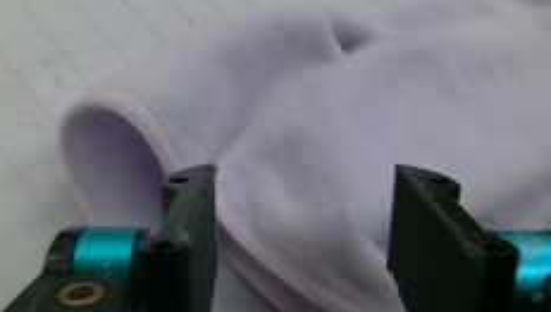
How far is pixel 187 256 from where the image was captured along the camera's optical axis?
0.238 ft

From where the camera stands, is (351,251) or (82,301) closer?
(82,301)

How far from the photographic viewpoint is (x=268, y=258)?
0.432ft

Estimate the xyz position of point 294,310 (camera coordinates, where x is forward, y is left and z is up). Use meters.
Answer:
(0.142, -0.005, -0.043)

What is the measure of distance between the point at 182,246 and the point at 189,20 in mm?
172

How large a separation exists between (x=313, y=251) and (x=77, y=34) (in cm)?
12.7

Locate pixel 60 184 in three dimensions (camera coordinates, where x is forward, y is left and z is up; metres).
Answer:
(0.155, 0.066, -0.009)

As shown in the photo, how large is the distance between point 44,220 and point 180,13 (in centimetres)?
11.8

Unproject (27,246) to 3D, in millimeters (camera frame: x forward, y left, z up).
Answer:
(140, 69, -25)

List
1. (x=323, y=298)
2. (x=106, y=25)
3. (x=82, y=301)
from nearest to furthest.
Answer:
(x=82, y=301), (x=323, y=298), (x=106, y=25)

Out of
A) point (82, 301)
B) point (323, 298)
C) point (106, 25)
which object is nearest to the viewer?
point (82, 301)

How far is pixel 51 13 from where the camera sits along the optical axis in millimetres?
198

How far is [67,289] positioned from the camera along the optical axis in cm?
6.9

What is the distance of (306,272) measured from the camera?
0.133 m

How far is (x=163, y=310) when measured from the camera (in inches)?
2.84

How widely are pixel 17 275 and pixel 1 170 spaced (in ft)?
0.114

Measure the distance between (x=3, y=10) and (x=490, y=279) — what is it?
0.622 feet

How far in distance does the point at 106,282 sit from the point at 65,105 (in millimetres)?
119

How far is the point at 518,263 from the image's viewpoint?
0.238 feet

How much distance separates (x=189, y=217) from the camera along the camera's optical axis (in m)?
0.080

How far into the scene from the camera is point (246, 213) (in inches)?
5.43

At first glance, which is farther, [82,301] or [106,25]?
[106,25]

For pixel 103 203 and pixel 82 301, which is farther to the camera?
pixel 103 203
